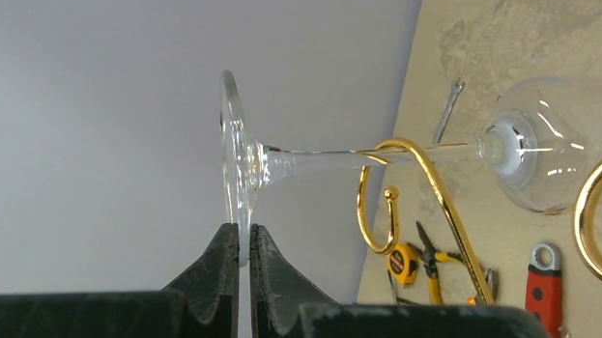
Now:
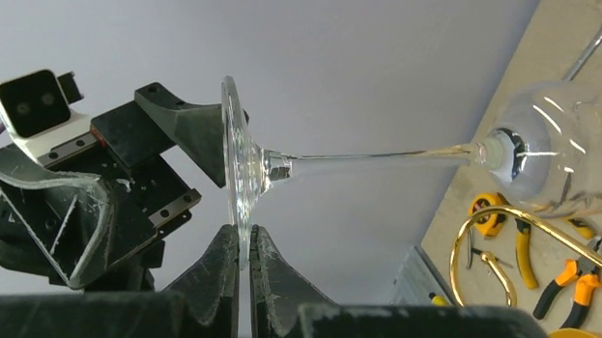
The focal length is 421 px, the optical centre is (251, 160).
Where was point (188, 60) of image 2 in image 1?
[102, 163]
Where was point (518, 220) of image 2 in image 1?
[426, 266]
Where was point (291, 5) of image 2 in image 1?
[191, 101]
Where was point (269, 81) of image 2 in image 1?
[183, 171]
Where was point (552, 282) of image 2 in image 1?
hidden
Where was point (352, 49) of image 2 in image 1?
[254, 132]
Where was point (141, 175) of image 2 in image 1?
hidden
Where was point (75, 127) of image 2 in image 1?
moved
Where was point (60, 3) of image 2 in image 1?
out of view
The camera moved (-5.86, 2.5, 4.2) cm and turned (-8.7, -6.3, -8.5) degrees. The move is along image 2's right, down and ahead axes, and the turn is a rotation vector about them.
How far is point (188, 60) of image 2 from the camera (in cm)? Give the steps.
Same point in image 1: (102, 163)
Lens distortion: small
Without the rotation = (102, 163) rotated by (8.7, 6.3, 8.5) degrees = (156, 81)
Disparity in x = 156 - 188 = -32 px
Pixels from centre = 156 - 251 = -95 px
Depth = (focal length * move right - pixels from centre * move ahead) / disparity = (421 * (-5.86) - (-95) * 4.2) / (-32) = (-2467.06 - (-399)) / (-32) = -2068.06 / (-32) = 64.6 cm
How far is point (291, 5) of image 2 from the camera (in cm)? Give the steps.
Same point in image 1: (191, 101)
Lens distortion: small
Without the rotation = (191, 101) rotated by (8.7, 6.3, 8.5) degrees = (251, 30)
Disparity in x = 251 - 291 = -40 px
Pixels from centre = 251 - 251 = 0 px
Depth = (focal length * move right - pixels from centre * move ahead) / disparity = (421 * (-5.86) - 0 * 4.2) / (-40) = (-2467.06 - 0) / (-40) = -2467.06 / (-40) = 61.7 cm
